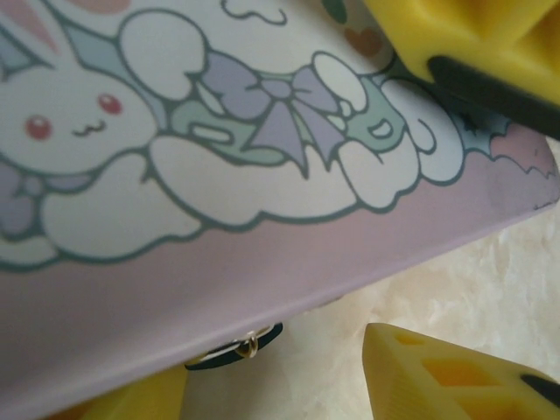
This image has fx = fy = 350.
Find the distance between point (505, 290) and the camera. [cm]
Estimated at 19.2 cm.
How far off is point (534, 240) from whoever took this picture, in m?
It's roughly 0.229 m from the lens.
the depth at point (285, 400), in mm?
That's 110 mm.
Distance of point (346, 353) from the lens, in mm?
I'd say 127 mm.
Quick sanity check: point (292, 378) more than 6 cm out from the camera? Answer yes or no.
Yes.
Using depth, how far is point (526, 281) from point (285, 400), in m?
Looks like 0.179 m.
